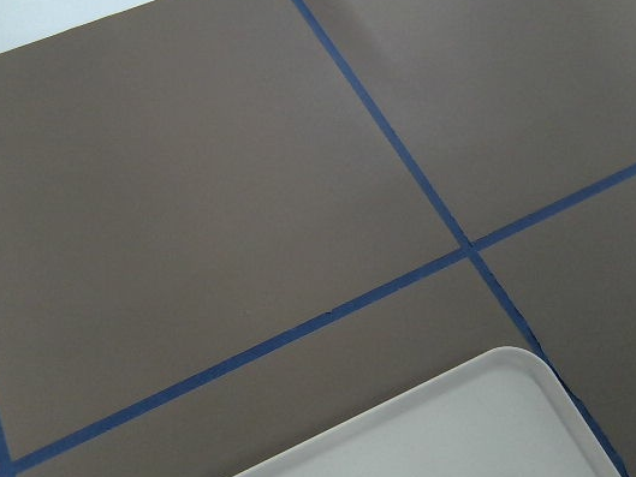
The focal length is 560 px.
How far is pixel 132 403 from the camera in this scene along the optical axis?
41.8 centimetres

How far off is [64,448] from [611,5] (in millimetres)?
681

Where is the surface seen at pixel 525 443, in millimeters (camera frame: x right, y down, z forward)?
(153, 152, 414)

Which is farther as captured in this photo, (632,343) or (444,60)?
(444,60)

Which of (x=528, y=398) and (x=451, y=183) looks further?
(x=451, y=183)

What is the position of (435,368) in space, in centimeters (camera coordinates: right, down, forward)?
(9.2, 10.1, 43.8)

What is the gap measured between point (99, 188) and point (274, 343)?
0.216m

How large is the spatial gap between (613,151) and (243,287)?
36.5 cm

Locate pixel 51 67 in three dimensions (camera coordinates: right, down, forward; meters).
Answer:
(-0.269, -0.172, 0.558)

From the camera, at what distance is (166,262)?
47.0 centimetres

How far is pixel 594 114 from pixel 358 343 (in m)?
0.327

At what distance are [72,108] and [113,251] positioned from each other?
16.4 centimetres

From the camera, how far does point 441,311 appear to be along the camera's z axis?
0.459m

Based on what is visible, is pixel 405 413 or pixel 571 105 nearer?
pixel 405 413

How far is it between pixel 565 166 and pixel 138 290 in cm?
39.7

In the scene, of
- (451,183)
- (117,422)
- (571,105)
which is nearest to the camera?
(117,422)

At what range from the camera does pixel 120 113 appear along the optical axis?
0.536 meters

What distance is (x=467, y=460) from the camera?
408 mm

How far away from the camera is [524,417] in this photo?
0.422 m

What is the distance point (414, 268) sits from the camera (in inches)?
18.69

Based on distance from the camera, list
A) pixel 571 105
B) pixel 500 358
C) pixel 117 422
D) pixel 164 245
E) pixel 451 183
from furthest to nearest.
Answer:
pixel 571 105 > pixel 451 183 > pixel 164 245 > pixel 500 358 > pixel 117 422

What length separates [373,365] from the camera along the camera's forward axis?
17.21 inches

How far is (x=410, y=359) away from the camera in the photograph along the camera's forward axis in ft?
1.444
